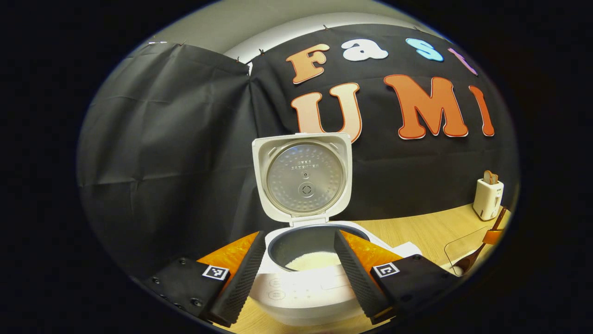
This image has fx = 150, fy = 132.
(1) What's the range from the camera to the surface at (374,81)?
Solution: 45.0cm
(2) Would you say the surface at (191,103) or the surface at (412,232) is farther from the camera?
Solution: the surface at (191,103)
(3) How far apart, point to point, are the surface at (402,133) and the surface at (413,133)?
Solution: 4.5cm
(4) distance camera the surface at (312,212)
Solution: 38.0cm
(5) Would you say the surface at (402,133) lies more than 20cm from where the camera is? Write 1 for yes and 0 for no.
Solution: 1
